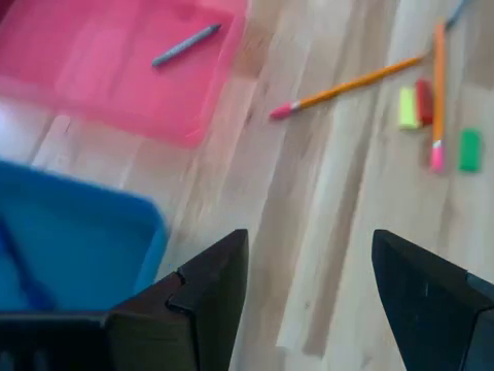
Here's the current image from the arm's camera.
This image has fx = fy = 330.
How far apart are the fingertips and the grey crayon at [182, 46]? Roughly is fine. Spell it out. three hundred nineteen millimetres
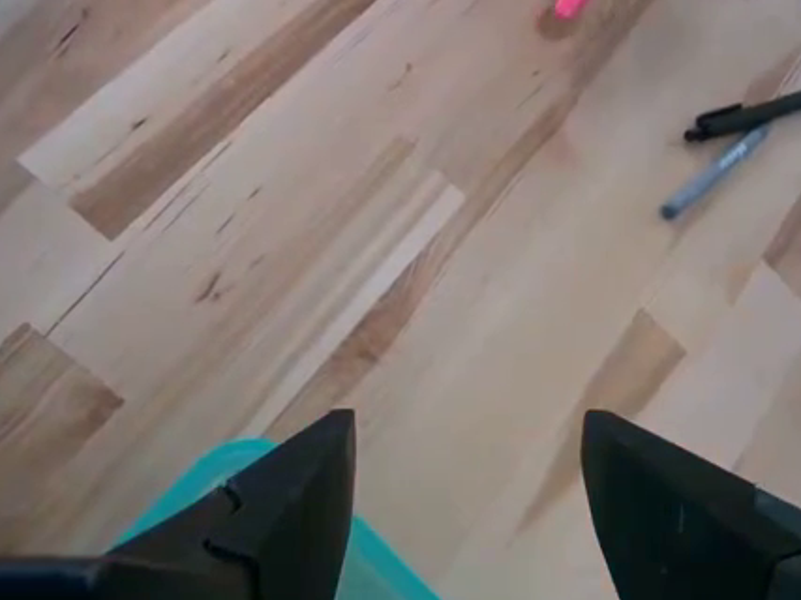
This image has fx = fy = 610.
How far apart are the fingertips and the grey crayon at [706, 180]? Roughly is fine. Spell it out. two hundred fifty-three millimetres
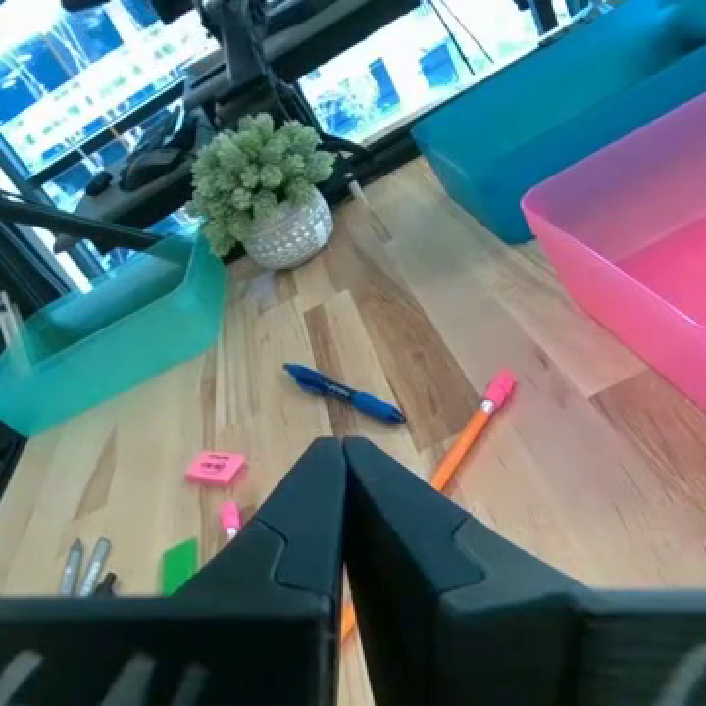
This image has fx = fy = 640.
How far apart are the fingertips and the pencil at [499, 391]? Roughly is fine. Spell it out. two hundred fifty-five millimetres
